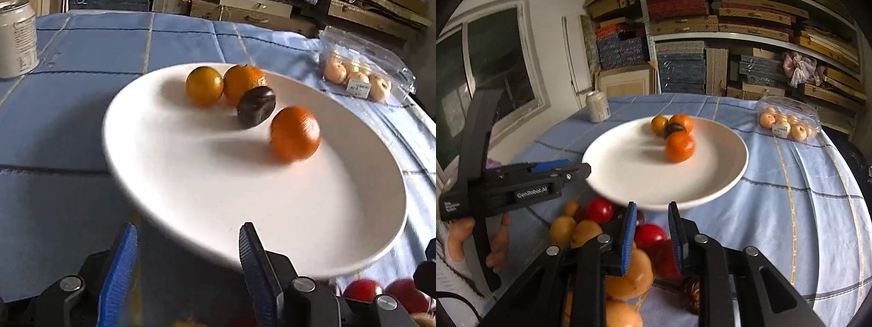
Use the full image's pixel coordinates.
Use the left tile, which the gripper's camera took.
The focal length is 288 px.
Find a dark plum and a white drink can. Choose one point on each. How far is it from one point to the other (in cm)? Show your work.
Dark plum: pixel (256, 106), depth ≈ 25.2 cm
White drink can: pixel (13, 40), depth ≈ 26.3 cm
Difference across the image ≈ 27.6 cm
Depth difference = 26.3 - 25.2 = 1.1 cm
Distance = √(difference across the image² + depth difference²) = √(27.6² + 1.1²) = 27.6 cm
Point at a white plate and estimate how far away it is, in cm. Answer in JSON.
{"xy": [211, 175], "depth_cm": 22.1}
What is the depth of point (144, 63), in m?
0.359
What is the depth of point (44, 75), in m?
0.307
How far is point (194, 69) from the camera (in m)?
0.273
